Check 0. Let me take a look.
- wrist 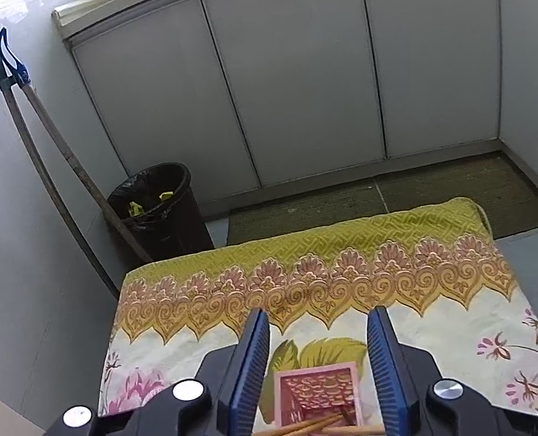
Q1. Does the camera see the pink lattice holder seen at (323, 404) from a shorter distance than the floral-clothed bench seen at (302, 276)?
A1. yes

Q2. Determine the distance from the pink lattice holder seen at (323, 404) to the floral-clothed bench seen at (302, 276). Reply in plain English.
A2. The distance of the pink lattice holder seen at (323, 404) from the floral-clothed bench seen at (302, 276) is about 22.5 cm.

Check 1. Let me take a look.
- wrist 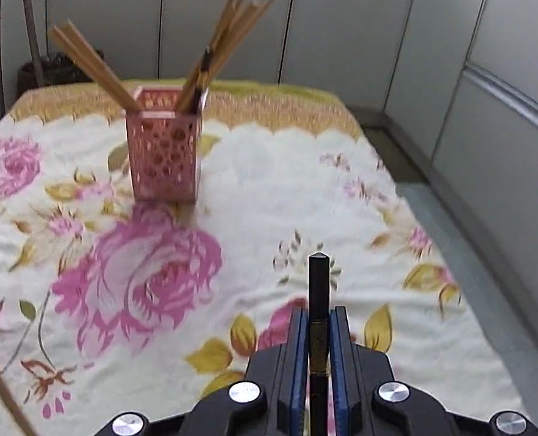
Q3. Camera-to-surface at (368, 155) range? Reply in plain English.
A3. Relative to the camera, the surface at (368, 155) sits at a depth of 50.4 cm.

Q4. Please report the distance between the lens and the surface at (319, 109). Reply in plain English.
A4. Along the camera's viewing axis, the surface at (319, 109) is 61.1 cm out.

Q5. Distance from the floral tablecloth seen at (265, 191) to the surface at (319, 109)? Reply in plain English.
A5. The real-world distance between the surface at (319, 109) and the floral tablecloth seen at (265, 191) is approximately 26.1 cm.

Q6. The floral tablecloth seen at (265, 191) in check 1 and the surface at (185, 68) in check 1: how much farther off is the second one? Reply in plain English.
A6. The surface at (185, 68) in check 1 sits deeper in the scene than the floral tablecloth seen at (265, 191) in check 1, by 72.3 cm.

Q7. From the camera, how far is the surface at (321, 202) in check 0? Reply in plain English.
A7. Seen from the camera, the surface at (321, 202) in check 0 lies at a depth of 118.7 cm.

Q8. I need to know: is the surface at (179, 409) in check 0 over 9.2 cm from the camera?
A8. no

